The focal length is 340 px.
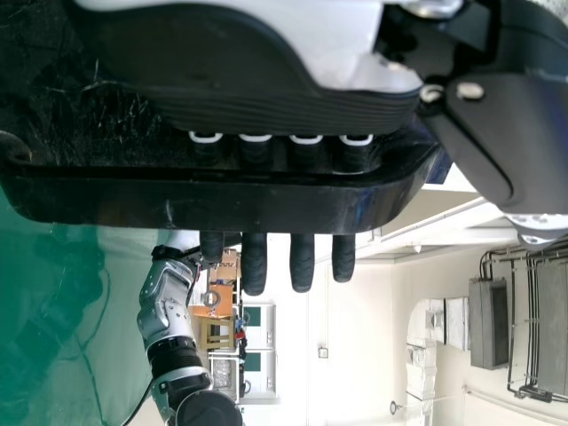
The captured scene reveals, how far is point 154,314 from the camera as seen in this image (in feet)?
1.251

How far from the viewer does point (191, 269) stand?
45.8 centimetres

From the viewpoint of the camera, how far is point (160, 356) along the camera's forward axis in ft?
1.146

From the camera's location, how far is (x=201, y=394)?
0.304 m

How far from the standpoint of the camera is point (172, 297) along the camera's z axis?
0.410 meters

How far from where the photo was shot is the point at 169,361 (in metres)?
0.339
